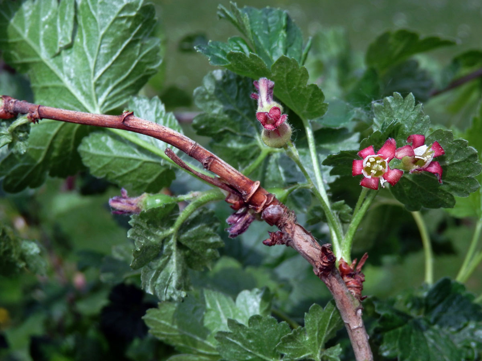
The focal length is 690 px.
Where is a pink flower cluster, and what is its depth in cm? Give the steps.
Location: (405, 153)
Opposite edges: (351, 171), (444, 151)
Size in the image = √((444 - 351)² + (171 - 151)²) = 95 px
Actual size ≈ 1.7 cm
Distance = focal length × actual size / size in the image = 690 × 1.7 / 95 = 12.3 cm
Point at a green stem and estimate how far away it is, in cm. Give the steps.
Location: (320, 197)
Opposite edges: (288, 142), (340, 250)
Size in the image = √((340 - 288)² + (250 - 142)²) = 120 px
Actual size ≈ 2.2 cm
Distance = focal length × actual size / size in the image = 690 × 2.2 / 120 = 12.7 cm
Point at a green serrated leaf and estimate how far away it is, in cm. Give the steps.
Location: (269, 57)
Opposite edges: (219, 9), (325, 110)
Size in the image = √((325 - 219)² + (110 - 9)²) = 146 px
Actual size ≈ 2.9 cm
Distance = focal length × actual size / size in the image = 690 × 2.9 / 146 = 13.7 cm
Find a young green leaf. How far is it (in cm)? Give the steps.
Location: (130, 154)
Opposite edges: (98, 176), (174, 117)
Size in the image = √((174 - 98)² + (176 - 117)²) = 96 px
Actual size ≈ 2.1 cm
Distance = focal length × actual size / size in the image = 690 × 2.1 / 96 = 15.1 cm
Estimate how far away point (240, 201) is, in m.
0.12
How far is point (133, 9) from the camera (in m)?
0.15
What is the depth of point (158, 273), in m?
0.13
